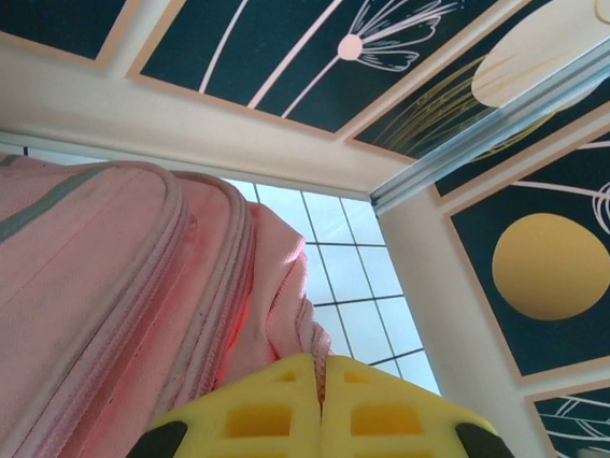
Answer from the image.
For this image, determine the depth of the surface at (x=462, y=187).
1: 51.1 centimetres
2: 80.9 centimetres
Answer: 2
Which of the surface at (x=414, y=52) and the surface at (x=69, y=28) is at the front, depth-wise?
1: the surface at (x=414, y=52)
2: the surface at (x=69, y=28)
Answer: 2
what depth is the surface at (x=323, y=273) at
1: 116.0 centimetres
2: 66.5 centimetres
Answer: 2
